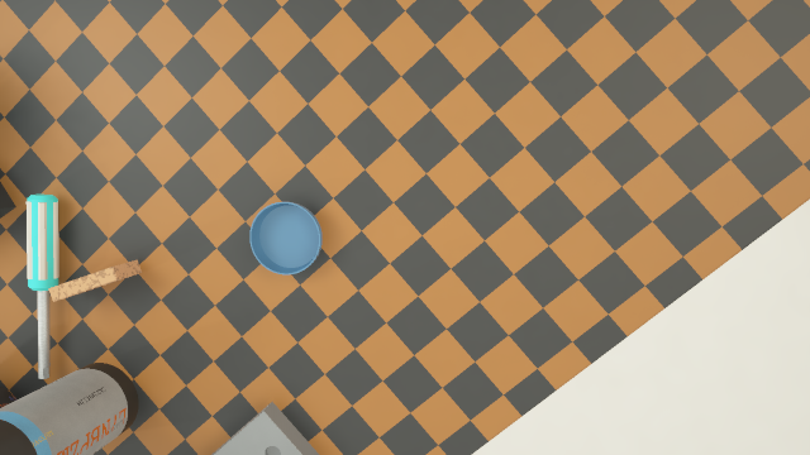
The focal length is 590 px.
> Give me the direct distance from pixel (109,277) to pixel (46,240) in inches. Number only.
2.8
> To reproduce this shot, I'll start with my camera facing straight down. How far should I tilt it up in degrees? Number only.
10
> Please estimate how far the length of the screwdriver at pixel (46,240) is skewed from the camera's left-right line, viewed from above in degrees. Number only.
86
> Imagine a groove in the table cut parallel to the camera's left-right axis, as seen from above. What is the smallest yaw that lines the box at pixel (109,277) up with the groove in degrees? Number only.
19
